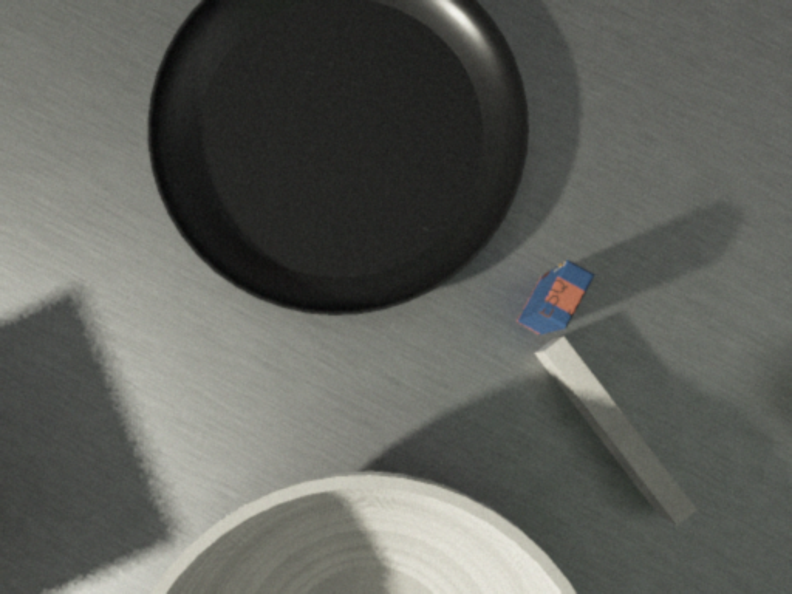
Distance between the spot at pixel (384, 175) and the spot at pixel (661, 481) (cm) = 15.4
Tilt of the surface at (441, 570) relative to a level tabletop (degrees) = 34
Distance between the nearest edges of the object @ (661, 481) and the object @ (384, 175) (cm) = 4.2
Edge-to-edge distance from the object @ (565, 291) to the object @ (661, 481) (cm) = 0.4
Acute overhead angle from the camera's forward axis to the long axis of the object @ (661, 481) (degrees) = 37
